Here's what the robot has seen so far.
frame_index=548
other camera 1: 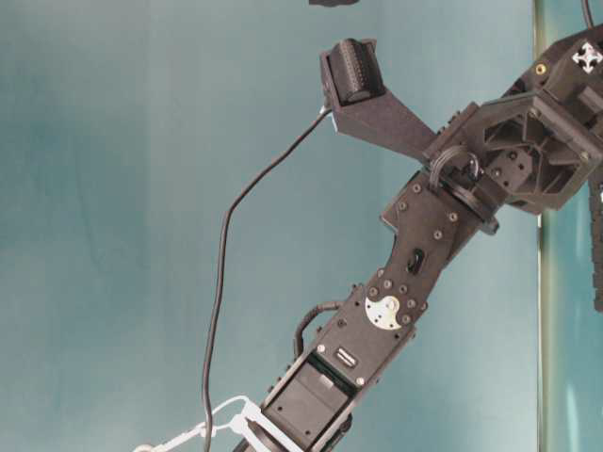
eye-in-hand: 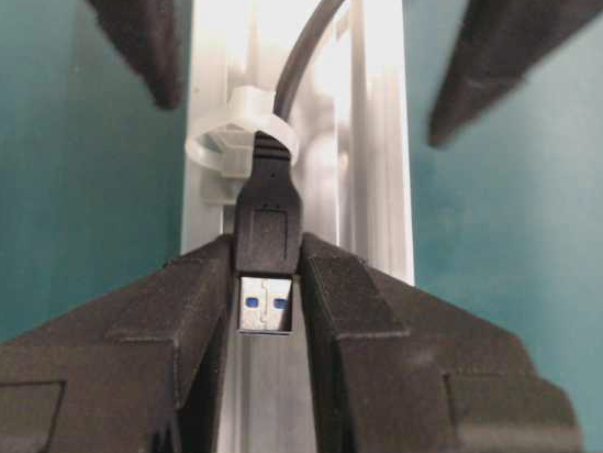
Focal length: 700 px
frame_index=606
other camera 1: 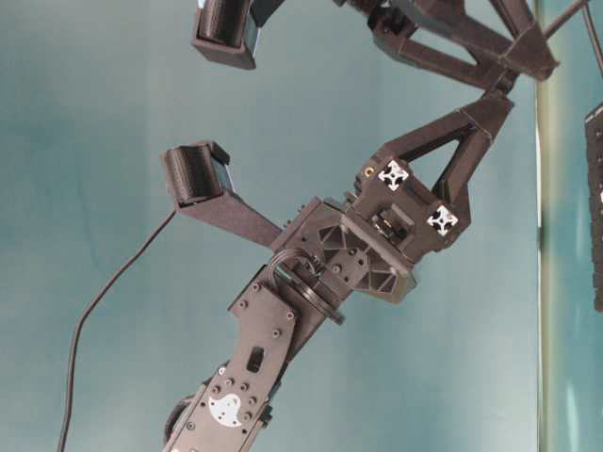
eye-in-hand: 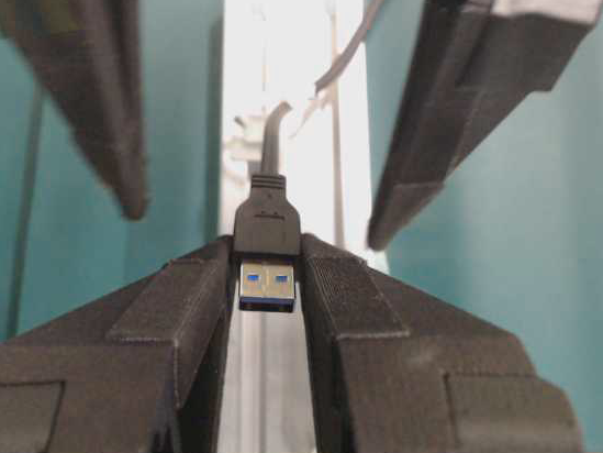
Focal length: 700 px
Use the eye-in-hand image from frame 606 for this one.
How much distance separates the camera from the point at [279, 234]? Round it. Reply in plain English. About 16 centimetres from the camera.
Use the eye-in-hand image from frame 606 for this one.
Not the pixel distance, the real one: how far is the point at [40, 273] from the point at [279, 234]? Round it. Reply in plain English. About 18 centimetres apart.
